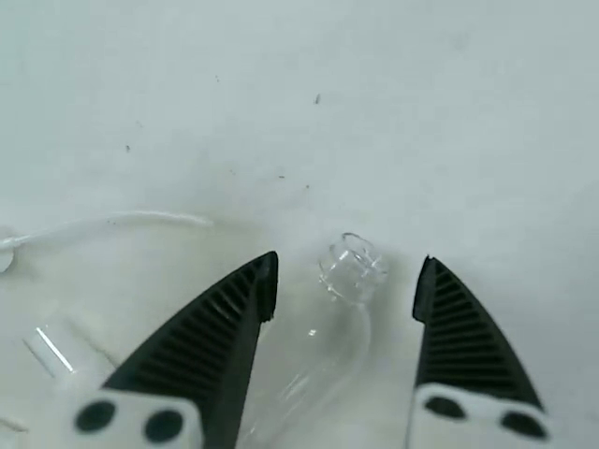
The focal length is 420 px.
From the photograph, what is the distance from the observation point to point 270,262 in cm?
13.2

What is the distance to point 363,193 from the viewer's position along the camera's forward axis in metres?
0.150

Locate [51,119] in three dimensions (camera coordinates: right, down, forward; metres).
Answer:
(-0.099, -0.040, 0.160)

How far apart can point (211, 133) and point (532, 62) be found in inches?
4.24

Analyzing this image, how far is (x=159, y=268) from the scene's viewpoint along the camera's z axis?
0.564ft

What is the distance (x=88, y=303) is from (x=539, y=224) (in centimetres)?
18.1

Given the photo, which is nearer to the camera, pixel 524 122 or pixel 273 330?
pixel 524 122

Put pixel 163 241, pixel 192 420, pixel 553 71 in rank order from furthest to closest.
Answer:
pixel 163 241
pixel 553 71
pixel 192 420

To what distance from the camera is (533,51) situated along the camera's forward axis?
0.129 meters

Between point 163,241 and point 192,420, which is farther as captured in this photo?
point 163,241

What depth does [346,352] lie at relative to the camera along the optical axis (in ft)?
0.562

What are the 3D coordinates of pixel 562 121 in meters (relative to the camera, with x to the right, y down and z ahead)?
(0.079, -0.033, 0.134)

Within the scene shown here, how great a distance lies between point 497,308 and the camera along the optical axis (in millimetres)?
154

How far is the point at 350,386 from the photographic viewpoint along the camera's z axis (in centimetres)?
17.7

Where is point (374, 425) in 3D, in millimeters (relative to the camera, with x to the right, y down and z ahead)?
(27, 85, 180)

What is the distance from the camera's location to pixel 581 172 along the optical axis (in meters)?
0.137

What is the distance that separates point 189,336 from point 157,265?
0.082 metres

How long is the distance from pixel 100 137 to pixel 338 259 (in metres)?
0.101

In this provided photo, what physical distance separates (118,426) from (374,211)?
105 mm

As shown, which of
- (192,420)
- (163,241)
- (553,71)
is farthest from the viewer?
(163,241)

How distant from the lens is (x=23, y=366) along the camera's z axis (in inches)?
7.93

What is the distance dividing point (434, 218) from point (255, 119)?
72 millimetres

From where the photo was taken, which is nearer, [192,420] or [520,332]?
[192,420]
